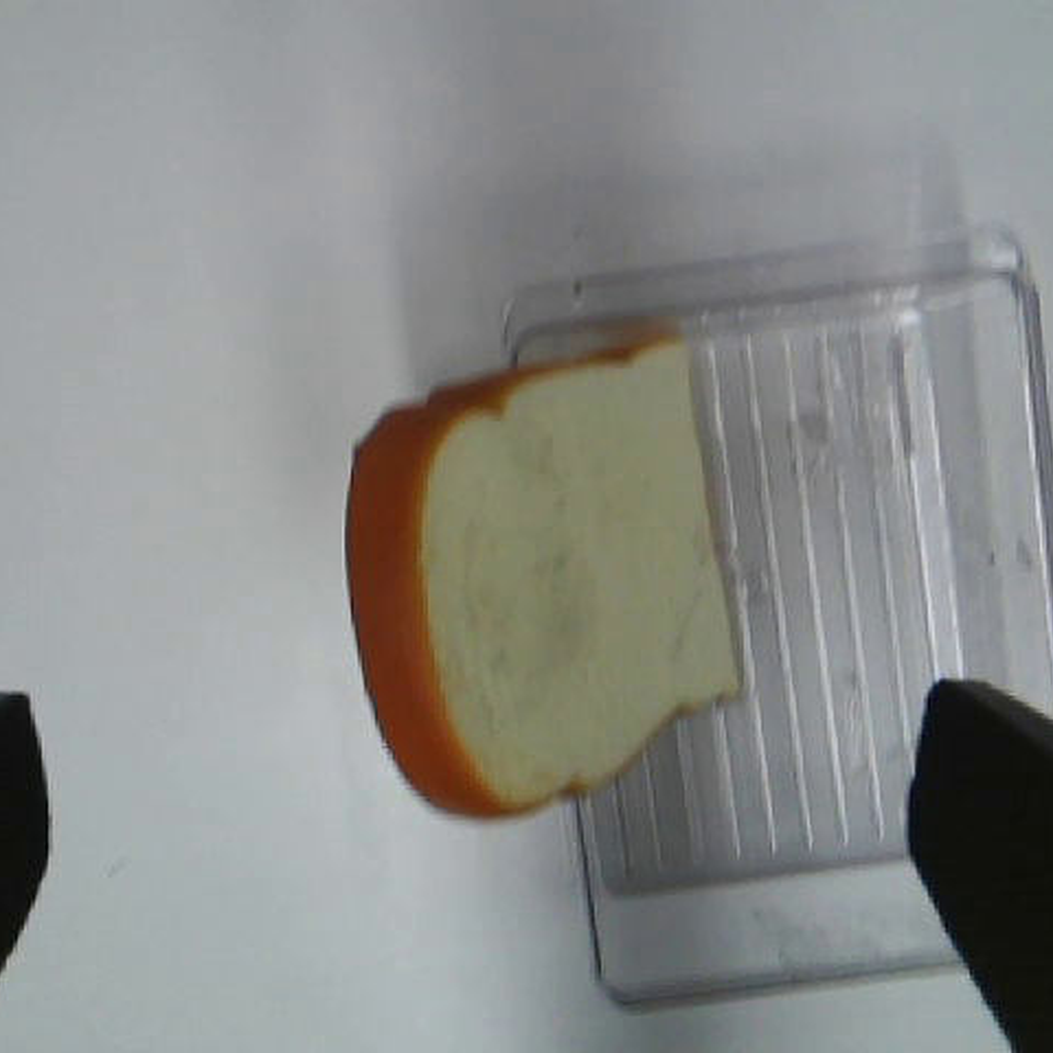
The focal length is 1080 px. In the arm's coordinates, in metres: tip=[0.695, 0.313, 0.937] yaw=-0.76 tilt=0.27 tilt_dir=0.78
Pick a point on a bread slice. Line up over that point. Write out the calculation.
Bread slice: at (538, 593)
Spot straight below the gripper: (465, 597)
Error right in the image ≈ 0.015 m
Error up in the image ≈ -0.003 m
Image right, in the arm's axes = (cos(yaw), sin(yaw)) = (cos(-0.76), sin(-0.76)) = (0.725, -0.689)
Image up, in the arm's axes = (-sin(yaw), cos(yaw)) = (0.689, 0.725)
Move = error right × image right + error up × image up = 0.015 × (0.725, -0.689) + (-0.003) × (0.689, 0.725) = (0.009, -0.013) m
New position = tip + move = (0.695, 0.313) + (0.009, -0.013) = (0.704, 0.300) m
Length of the move = √(0.009² + (-0.013)²) = 0.016 m
Lined up before the move (within 0.02 m)? 0.016 < 0.02, so yes
